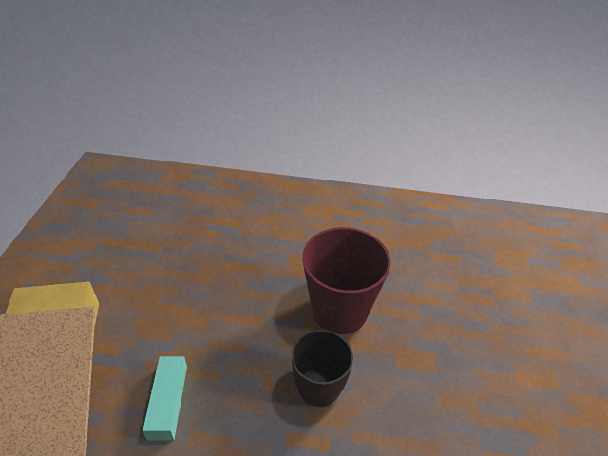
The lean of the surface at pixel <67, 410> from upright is 71 deg.
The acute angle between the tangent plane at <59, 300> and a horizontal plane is 0 deg.
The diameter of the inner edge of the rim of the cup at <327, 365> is 53 mm.
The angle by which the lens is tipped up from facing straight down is 46 deg.
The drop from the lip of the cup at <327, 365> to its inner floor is 56 mm.
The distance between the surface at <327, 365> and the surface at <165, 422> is 164 mm.
